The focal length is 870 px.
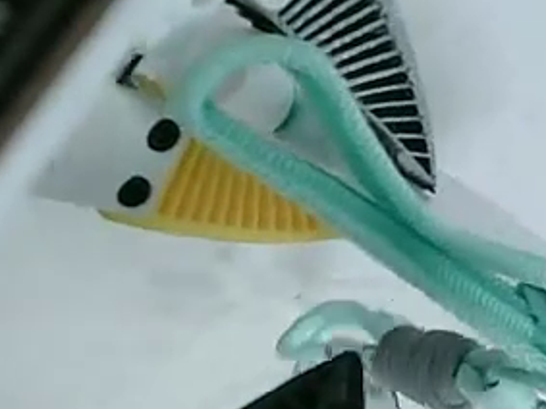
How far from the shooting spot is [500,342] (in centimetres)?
16.4

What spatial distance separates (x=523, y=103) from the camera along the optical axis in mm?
385

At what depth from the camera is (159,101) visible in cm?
15.2

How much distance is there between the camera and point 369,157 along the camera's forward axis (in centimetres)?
15.9

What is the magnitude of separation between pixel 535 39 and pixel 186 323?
0.204 metres

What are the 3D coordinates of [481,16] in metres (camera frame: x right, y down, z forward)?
(0.092, -0.084, 0.381)

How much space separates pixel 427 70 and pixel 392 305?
0.335ft

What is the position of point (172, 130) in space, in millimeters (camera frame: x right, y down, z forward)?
(-18, -13, 160)

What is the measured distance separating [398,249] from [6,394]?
0.606 feet

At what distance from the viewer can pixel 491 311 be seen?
0.160m

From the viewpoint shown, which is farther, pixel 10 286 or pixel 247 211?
pixel 10 286

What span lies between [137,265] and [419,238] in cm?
17.5

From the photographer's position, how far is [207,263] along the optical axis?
32.7 centimetres

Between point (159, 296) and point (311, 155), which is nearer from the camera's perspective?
point (311, 155)

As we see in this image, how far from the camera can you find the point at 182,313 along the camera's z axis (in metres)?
0.322

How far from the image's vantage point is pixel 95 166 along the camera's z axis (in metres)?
0.154

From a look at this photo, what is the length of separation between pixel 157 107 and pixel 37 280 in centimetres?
17.0

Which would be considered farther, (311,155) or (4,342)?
(4,342)

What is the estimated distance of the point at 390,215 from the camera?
6.35 inches

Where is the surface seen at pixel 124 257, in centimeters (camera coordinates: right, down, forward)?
(-5.1, 1.9, 31.8)
